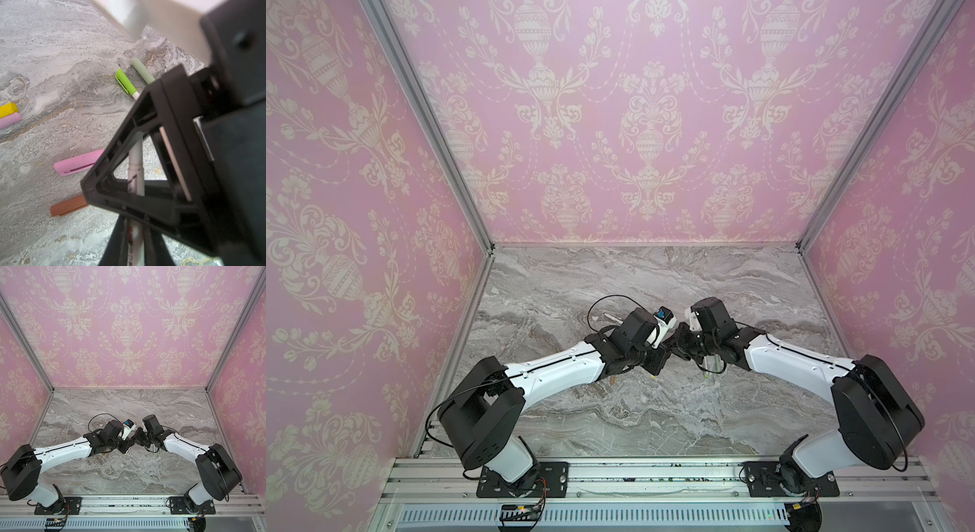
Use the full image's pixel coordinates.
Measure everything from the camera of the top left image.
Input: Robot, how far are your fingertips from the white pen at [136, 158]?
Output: 3.6 cm.
